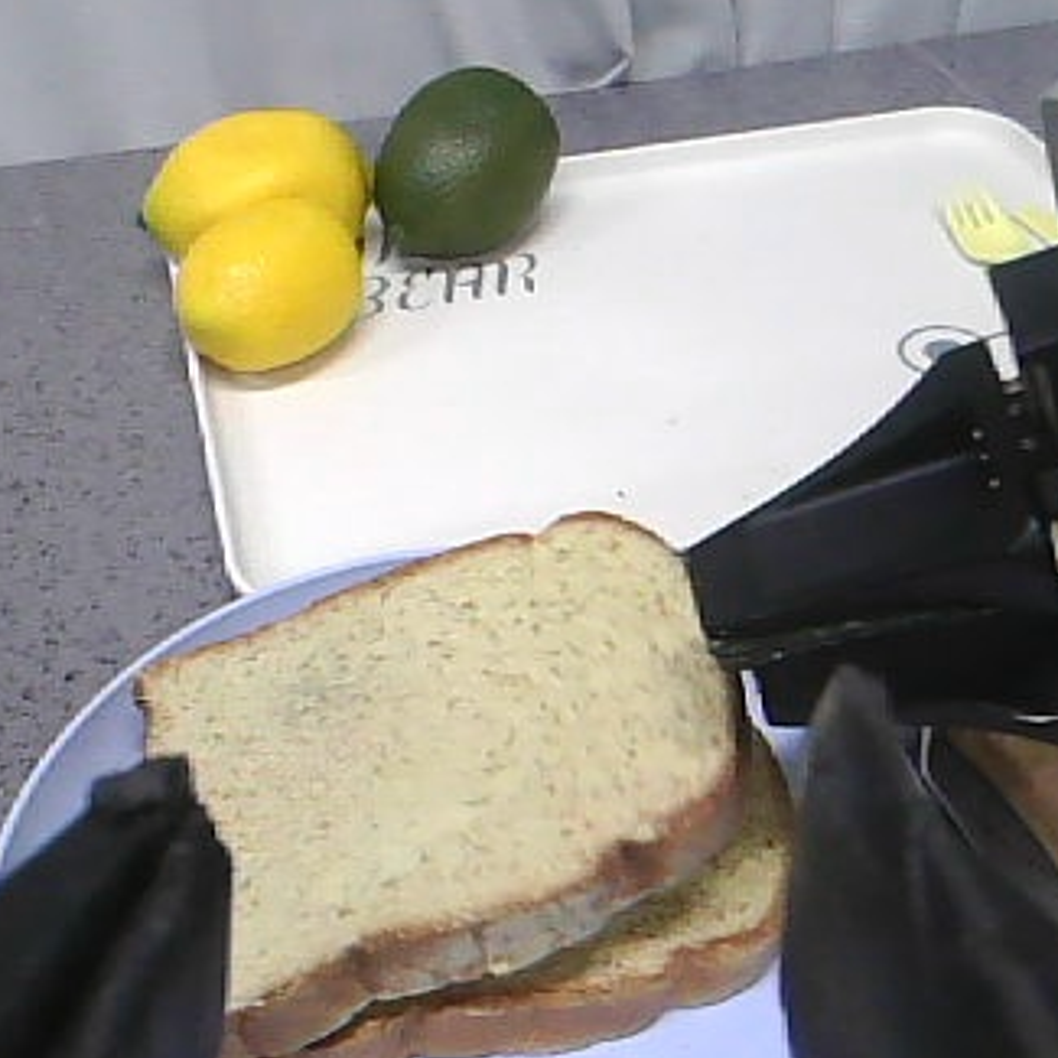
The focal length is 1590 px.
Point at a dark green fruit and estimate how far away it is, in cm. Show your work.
Position in the image: (463, 167)
Edges: (421, 256), (511, 76)
Span in the image = √((511 − 421)² + (256 − 76)²) = 201 px
True span ≈ 7.9 cm
Distance = focal length × true span ÷ span in the image = 1590 × 7.9 ÷ 201 = 62.5 cm
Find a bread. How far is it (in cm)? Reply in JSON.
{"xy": [480, 750], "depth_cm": 36.4}
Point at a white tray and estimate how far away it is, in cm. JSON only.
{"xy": [717, 304], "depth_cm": 61.8}
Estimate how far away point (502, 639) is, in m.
0.388
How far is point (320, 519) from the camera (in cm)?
51.9
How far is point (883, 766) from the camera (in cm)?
11.1
